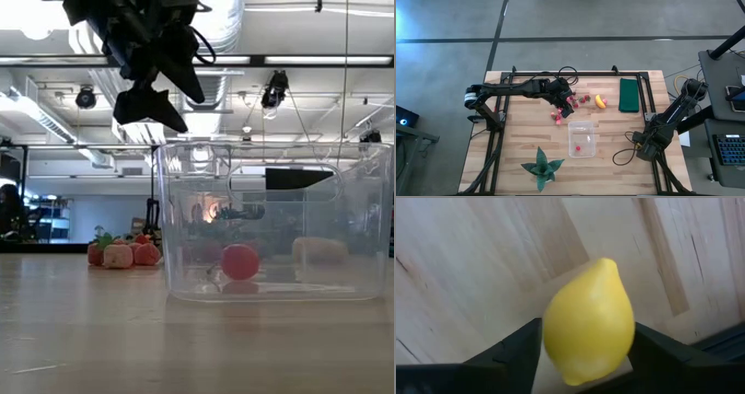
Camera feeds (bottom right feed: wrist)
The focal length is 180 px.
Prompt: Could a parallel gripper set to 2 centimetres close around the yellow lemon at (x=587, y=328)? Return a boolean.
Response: False

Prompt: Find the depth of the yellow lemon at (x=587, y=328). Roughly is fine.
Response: About 8 centimetres from the camera.

